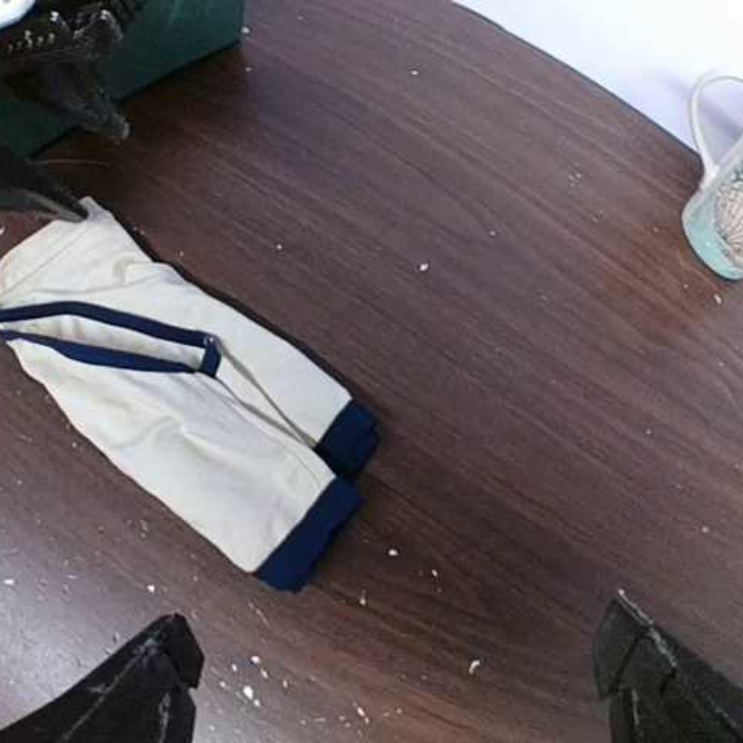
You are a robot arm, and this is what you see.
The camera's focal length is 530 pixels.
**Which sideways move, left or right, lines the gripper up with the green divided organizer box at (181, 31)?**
left

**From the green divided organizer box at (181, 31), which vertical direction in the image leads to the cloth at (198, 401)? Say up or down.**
down

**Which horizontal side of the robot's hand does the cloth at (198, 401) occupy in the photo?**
left

